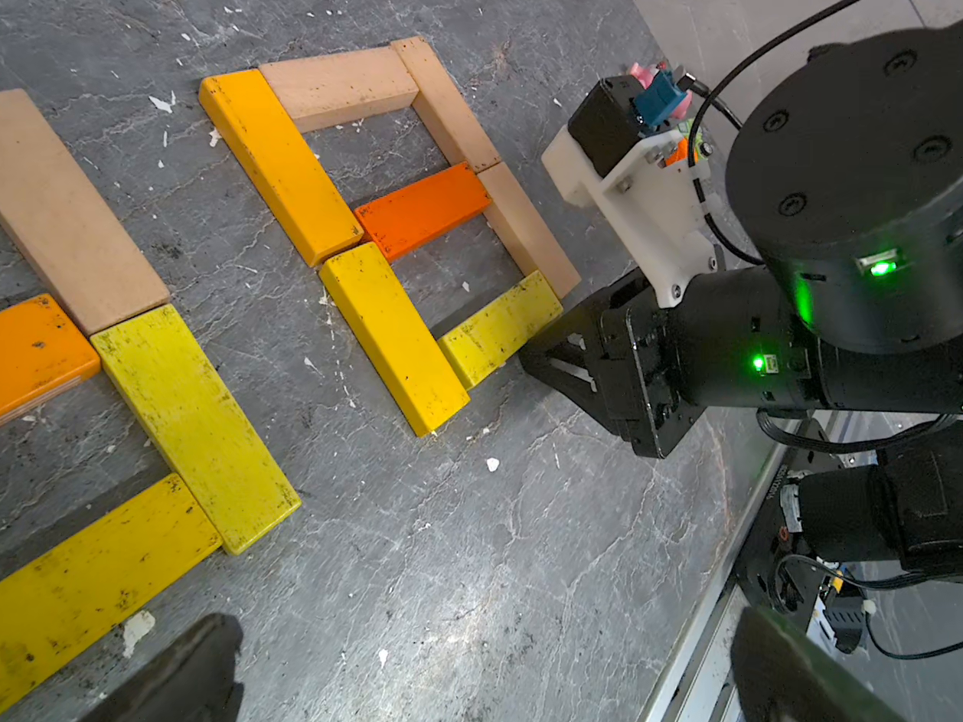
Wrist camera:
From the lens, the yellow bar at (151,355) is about 188 millimetres away.
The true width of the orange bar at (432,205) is 31 millimetres.
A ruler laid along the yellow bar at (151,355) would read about 88 millimetres.
